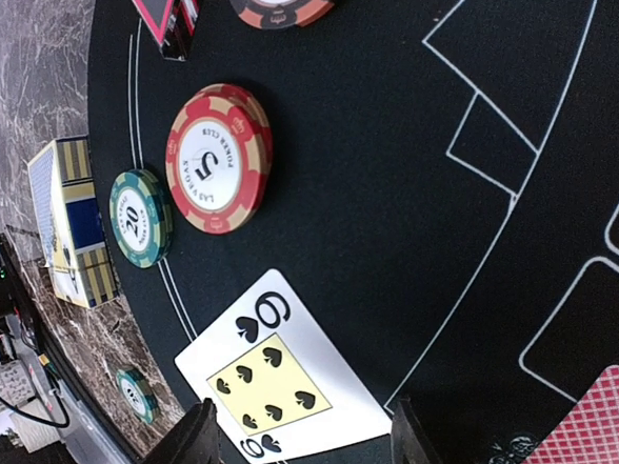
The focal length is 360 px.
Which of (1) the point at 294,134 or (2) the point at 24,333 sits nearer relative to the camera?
(1) the point at 294,134

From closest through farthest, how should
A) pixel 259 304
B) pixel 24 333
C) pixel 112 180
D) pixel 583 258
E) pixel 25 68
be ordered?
1. pixel 583 258
2. pixel 259 304
3. pixel 112 180
4. pixel 25 68
5. pixel 24 333

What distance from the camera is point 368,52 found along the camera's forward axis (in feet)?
0.251

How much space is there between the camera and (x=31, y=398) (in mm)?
550

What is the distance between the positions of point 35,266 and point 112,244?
0.211 metres

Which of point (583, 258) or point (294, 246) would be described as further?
point (294, 246)

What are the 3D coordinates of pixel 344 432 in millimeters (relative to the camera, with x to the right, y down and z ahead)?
(12, 67, 108)

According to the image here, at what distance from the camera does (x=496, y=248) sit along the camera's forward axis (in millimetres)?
72

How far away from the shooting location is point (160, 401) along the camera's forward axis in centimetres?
18.5

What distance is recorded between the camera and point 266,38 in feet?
0.295

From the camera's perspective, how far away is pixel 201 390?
0.148 metres

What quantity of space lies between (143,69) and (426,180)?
113 millimetres

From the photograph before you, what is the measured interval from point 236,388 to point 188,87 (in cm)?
11.4

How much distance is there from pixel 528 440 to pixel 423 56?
10.1 centimetres

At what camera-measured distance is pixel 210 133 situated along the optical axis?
0.095 meters

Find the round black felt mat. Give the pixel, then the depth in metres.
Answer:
(420, 143), 0.076 metres

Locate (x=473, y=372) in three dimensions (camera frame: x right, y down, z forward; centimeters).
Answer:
(4.1, 3.5, 8.0)

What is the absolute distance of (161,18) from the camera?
9.6cm
